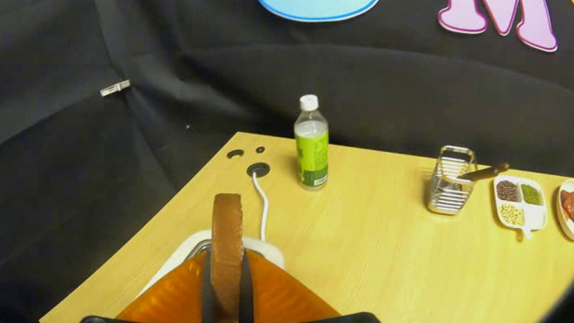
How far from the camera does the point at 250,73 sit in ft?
2.174

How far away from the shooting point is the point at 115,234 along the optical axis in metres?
0.706

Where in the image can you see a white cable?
(262, 202)

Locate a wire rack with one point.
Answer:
(449, 181)

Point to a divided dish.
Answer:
[519,203]

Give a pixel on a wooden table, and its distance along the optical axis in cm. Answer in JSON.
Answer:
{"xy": [378, 253], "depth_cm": 40.0}

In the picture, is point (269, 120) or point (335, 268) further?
point (269, 120)

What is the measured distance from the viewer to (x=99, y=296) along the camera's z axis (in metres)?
0.333

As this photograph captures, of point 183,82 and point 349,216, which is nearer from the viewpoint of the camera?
point 349,216

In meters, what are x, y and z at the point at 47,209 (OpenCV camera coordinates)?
(-0.616, 0.162, 0.495)

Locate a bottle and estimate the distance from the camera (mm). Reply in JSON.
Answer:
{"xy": [311, 142], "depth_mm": 485}

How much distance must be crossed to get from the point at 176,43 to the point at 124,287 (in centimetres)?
70.4

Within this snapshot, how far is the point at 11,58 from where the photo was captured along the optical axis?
1.096ft

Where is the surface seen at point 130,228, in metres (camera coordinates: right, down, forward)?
(-0.504, 0.266, 0.764)

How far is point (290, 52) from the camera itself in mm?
588

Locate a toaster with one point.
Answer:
[268, 252]

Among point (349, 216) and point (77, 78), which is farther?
point (77, 78)

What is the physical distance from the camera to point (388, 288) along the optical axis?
342 millimetres

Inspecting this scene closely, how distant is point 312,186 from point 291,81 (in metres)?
0.302

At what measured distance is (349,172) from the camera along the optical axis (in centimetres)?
58.2

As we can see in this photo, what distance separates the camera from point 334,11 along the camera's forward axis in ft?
1.596

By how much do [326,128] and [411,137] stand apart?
292 millimetres

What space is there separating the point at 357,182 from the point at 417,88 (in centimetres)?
27.8
